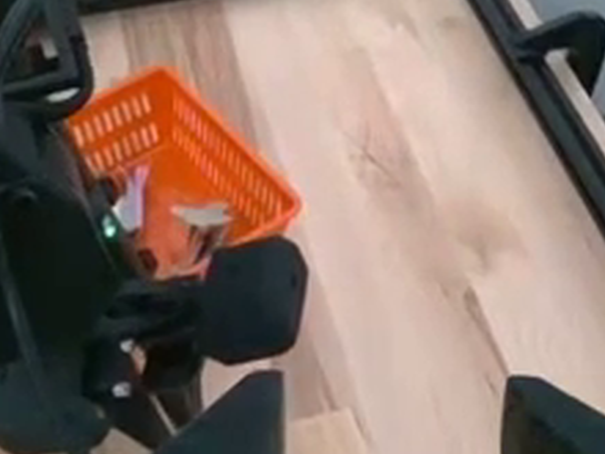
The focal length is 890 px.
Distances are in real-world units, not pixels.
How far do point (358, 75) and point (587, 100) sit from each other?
0.163 metres

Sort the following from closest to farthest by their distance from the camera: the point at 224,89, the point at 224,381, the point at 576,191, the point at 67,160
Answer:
the point at 67,160
the point at 224,381
the point at 576,191
the point at 224,89

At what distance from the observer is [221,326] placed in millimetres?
380

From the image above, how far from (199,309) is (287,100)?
291 millimetres

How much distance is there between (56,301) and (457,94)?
1.381 feet

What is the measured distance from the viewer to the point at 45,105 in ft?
1.044

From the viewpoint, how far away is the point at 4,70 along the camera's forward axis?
0.928ft

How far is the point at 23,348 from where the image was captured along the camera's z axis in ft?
0.962

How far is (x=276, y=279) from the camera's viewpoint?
389 mm

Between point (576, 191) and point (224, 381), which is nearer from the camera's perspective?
point (224, 381)

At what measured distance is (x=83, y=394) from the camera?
32.3cm

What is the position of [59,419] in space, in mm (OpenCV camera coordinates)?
(-86, 68, 314)

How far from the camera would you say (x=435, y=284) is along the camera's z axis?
54.7 centimetres

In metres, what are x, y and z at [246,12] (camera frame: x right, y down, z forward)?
(-0.044, -0.167, 0.706)

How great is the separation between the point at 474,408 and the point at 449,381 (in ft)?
0.069

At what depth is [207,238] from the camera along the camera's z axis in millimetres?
539

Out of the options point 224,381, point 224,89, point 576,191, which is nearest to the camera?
point 224,381

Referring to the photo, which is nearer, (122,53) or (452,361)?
(452,361)

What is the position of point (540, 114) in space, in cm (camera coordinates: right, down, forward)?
(16.7, -7.9, 62.7)

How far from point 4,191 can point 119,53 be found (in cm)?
42.2

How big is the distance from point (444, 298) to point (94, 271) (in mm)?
292

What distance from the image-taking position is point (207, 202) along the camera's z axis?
58.1cm
